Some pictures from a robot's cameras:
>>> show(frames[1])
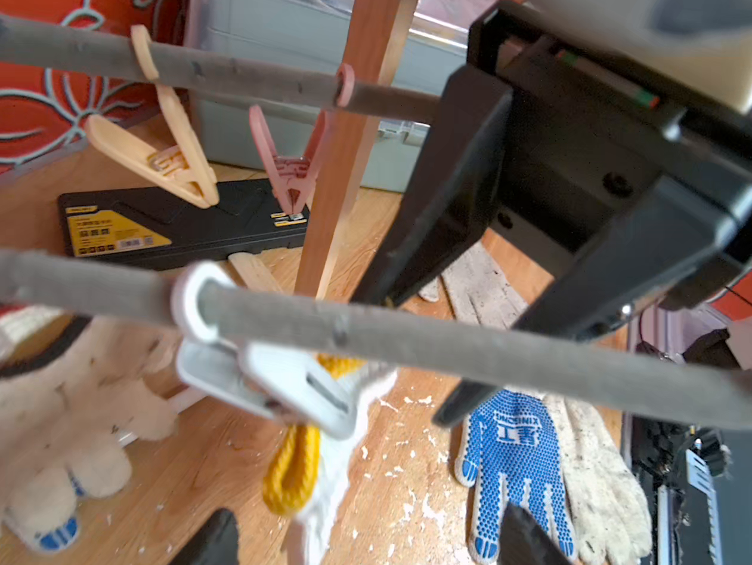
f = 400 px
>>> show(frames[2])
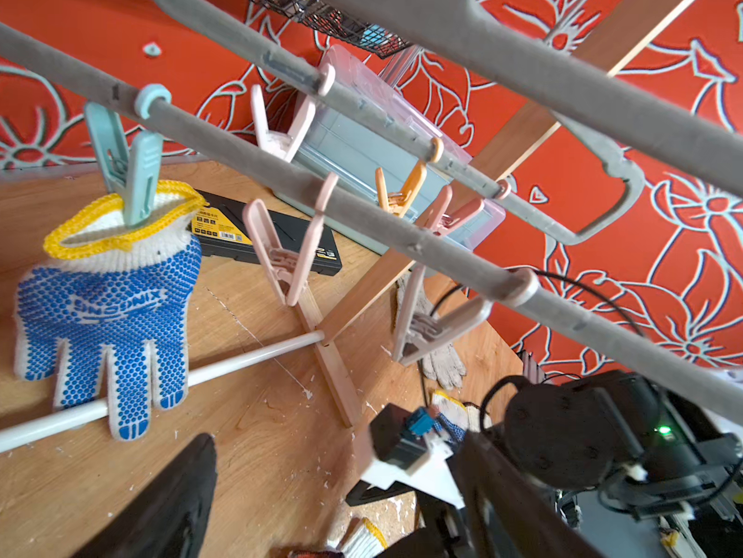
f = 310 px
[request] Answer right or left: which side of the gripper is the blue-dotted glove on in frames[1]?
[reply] right
